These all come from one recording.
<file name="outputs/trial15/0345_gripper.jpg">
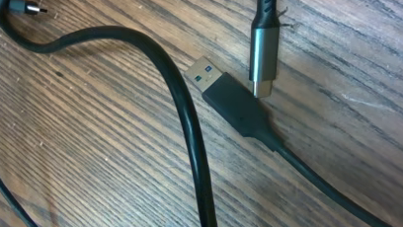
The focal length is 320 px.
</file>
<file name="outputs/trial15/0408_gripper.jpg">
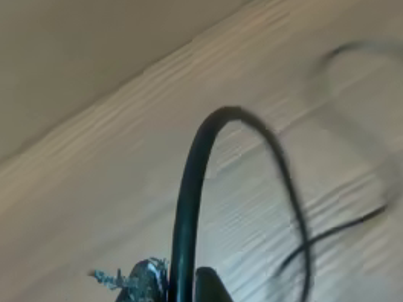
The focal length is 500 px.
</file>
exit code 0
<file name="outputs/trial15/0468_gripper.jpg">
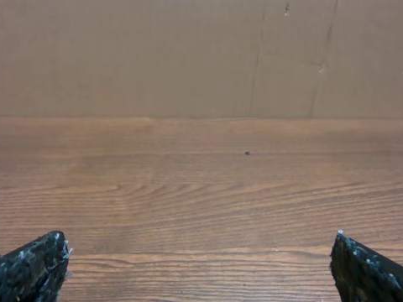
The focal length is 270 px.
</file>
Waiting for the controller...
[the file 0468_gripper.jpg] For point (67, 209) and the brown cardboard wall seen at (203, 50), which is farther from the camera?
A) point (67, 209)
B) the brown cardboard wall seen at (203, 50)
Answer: B) the brown cardboard wall seen at (203, 50)
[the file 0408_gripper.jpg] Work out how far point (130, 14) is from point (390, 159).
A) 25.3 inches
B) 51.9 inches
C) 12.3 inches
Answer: C) 12.3 inches
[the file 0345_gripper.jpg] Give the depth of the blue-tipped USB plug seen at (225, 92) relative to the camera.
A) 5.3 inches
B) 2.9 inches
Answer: A) 5.3 inches
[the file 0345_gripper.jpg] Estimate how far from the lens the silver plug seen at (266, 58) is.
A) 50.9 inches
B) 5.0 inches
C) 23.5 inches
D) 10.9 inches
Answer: B) 5.0 inches
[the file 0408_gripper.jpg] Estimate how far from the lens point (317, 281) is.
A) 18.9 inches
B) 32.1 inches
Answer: A) 18.9 inches
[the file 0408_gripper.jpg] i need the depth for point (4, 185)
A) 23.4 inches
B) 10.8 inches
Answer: A) 23.4 inches
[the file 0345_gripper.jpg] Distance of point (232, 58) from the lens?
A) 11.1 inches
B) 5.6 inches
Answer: B) 5.6 inches
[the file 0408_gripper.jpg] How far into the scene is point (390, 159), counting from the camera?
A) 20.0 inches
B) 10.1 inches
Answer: A) 20.0 inches
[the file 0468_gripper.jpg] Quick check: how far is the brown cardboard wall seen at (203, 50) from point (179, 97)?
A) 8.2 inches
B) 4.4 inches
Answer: B) 4.4 inches
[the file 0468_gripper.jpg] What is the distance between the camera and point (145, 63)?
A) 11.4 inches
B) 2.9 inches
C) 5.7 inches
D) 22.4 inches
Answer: D) 22.4 inches
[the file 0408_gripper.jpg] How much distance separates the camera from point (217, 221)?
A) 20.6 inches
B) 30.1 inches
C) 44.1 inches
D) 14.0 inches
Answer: A) 20.6 inches
